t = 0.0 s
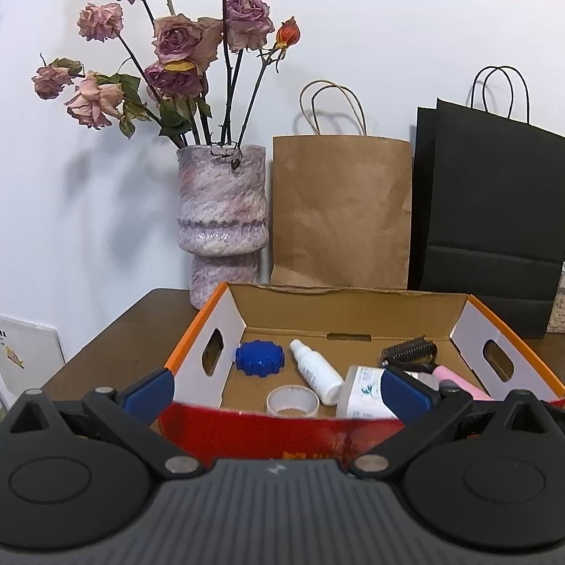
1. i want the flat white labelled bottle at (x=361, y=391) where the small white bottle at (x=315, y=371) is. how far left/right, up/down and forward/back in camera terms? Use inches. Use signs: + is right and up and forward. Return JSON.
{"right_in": -1.2, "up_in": 0.1, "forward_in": 2.2}
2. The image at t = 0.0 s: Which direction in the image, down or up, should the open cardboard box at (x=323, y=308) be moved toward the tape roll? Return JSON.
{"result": "down"}
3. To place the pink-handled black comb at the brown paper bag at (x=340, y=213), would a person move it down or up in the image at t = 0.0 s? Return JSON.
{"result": "up"}
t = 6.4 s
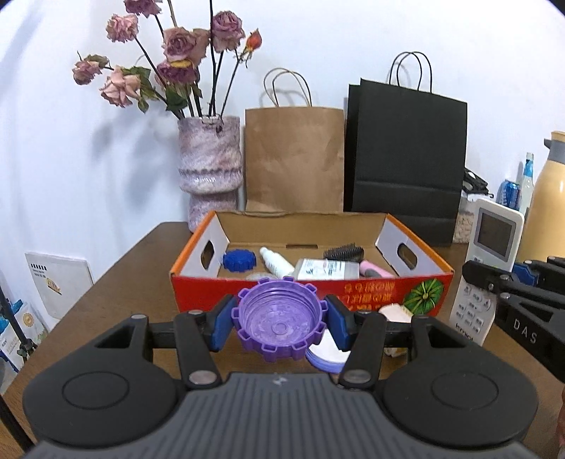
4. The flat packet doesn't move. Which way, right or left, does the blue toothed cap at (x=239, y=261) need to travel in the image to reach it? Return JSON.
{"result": "right"}
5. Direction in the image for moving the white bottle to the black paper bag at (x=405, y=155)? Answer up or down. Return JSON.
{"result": "up"}
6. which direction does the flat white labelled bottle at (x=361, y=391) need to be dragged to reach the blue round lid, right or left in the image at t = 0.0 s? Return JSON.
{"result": "left"}
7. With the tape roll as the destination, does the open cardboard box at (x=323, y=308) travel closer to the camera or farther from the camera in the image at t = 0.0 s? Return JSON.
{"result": "closer"}
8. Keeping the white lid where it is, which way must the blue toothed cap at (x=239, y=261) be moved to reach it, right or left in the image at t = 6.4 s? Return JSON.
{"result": "right"}
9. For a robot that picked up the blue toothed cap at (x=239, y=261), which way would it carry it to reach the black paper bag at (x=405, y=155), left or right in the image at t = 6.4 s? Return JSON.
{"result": "right"}
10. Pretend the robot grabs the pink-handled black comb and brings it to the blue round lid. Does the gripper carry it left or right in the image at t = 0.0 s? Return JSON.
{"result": "left"}
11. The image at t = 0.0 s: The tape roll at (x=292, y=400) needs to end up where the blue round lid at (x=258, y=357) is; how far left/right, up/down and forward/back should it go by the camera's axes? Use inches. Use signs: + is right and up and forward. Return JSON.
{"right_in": -1.3, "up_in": 1.1, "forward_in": 2.4}
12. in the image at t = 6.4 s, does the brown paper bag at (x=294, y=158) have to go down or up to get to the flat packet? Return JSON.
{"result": "down"}
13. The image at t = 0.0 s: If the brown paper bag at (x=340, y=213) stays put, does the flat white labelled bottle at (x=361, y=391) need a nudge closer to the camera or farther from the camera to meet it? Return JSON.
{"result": "farther"}
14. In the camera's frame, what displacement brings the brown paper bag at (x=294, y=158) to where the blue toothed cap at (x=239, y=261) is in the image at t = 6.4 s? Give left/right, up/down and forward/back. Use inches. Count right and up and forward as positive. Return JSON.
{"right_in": -3.6, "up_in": -7.5, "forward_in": -4.3}
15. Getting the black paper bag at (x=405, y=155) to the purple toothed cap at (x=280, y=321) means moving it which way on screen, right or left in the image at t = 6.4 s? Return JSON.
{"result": "left"}
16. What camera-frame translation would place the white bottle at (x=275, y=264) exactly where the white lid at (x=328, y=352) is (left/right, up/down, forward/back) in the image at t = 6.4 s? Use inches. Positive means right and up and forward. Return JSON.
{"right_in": 2.3, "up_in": -3.1, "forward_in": -5.1}
